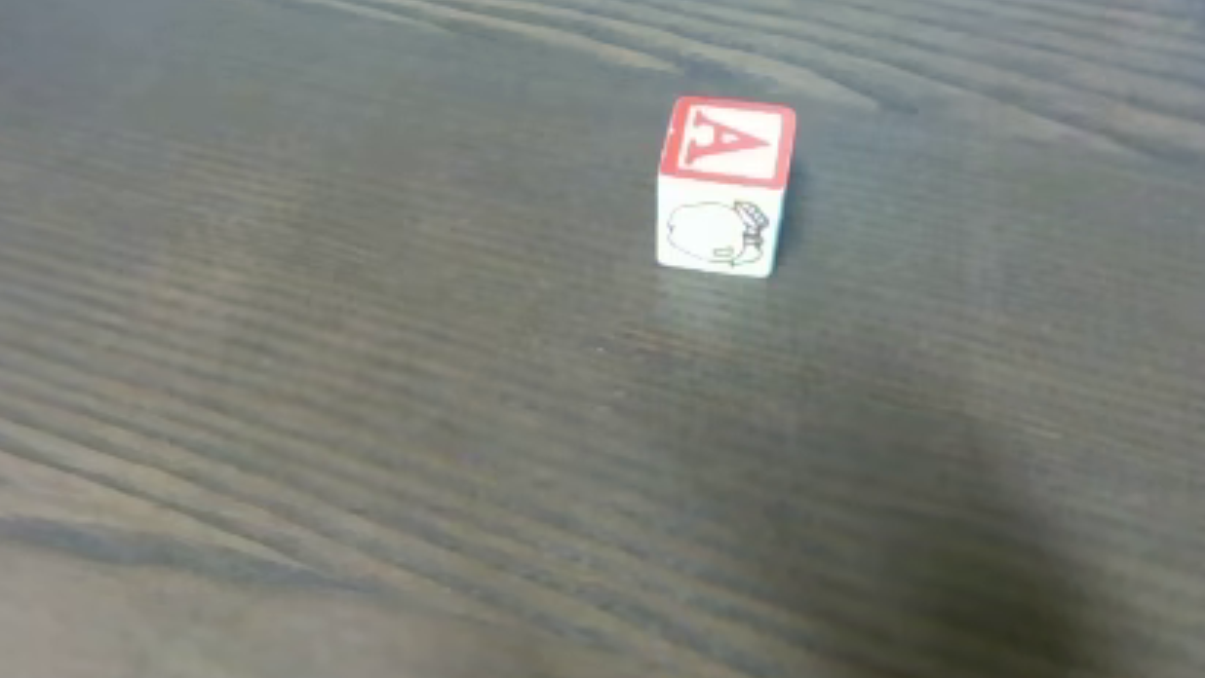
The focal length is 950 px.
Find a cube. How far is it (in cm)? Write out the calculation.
Pixel: (726, 168)
Opposite edges: (710, 269), (734, 101)
Size in pixels = √((734 − 710)² + (269 − 101)²) = 170 px
True size ≈ 4.1 cm
Depth = focal length × true size / size in pixels = 950 × 4.1 / 170 = 22.9 cm
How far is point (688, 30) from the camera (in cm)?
29.8
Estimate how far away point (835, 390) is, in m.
0.227
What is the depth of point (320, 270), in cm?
24.9
